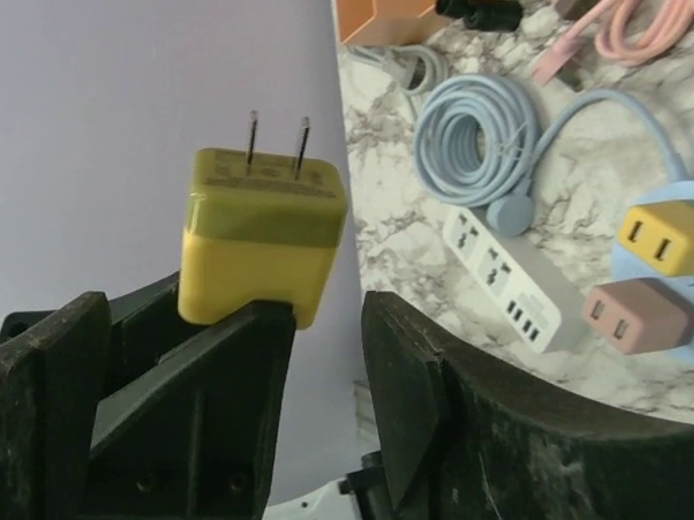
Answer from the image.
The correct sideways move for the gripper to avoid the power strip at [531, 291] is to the left.
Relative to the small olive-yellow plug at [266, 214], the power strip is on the right in the image.
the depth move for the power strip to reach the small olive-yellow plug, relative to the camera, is closer
